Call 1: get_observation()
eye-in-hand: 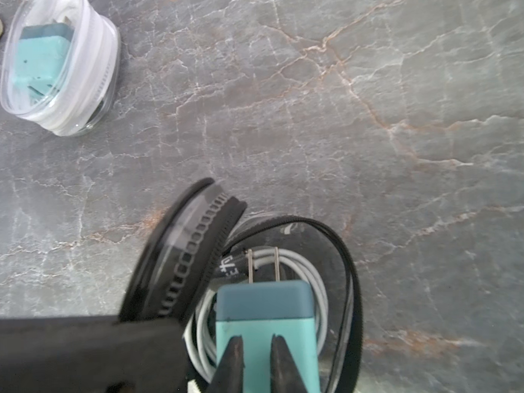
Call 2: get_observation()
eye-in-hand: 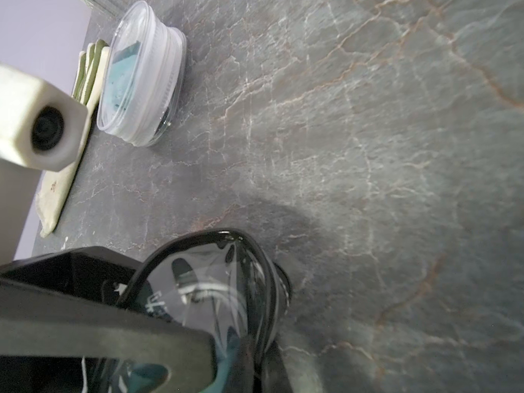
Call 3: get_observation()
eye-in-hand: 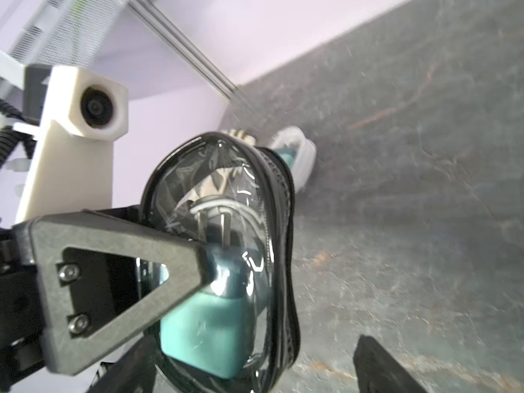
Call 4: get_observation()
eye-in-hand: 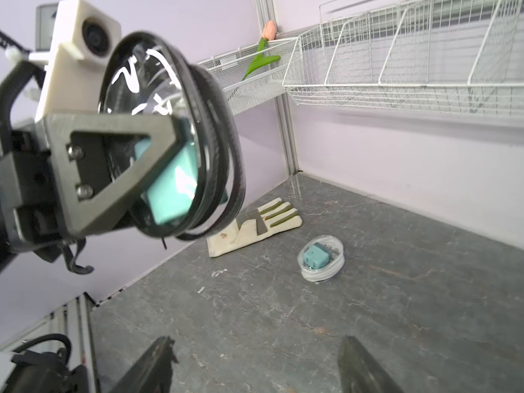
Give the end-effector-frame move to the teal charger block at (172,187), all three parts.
4.2 cm to the left, 3.9 cm up and 5.7 cm forward.
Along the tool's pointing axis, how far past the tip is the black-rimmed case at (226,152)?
6.0 cm.
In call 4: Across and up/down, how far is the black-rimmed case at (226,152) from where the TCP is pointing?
1.4 cm to the left and 5.5 cm up.
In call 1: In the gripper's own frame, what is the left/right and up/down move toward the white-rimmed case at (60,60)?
13.8 cm to the left and 9.4 cm up.
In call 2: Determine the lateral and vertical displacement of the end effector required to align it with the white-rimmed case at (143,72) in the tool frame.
8.2 cm to the left and 8.7 cm up.
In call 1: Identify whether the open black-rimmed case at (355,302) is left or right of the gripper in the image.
Right.
